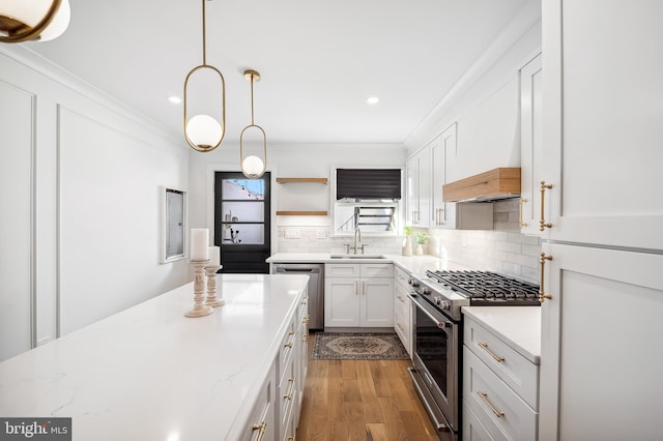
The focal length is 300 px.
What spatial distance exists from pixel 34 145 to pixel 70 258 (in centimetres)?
92

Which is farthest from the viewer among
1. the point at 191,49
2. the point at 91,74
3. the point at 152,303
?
the point at 91,74

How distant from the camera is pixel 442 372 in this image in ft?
6.19

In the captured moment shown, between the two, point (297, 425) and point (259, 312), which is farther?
point (297, 425)

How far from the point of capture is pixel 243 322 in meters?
1.34

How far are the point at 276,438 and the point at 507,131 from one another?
203cm

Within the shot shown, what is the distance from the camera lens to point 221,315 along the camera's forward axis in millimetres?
1441

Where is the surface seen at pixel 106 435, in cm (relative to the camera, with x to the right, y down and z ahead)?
(-48, 46, 63)

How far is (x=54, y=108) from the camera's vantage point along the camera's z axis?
2.34m

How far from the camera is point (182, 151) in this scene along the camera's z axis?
4.36 m

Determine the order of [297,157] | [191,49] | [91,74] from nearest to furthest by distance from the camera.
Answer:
1. [191,49]
2. [91,74]
3. [297,157]

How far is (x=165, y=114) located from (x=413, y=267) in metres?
3.20

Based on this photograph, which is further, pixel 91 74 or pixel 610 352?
pixel 91 74

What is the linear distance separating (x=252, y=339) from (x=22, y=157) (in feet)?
7.55

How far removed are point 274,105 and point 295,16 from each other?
4.38ft

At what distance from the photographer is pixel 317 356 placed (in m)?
3.11

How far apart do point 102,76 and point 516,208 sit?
3.43m

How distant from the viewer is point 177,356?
1002mm

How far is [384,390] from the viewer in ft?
8.14

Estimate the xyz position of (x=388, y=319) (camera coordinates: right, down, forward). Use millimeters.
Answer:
(717, 1233, 3684)

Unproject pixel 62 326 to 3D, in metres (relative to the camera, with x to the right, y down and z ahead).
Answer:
(-2.18, 0.86, 2.40)

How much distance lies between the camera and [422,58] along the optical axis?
211cm

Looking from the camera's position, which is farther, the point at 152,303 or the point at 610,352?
the point at 152,303
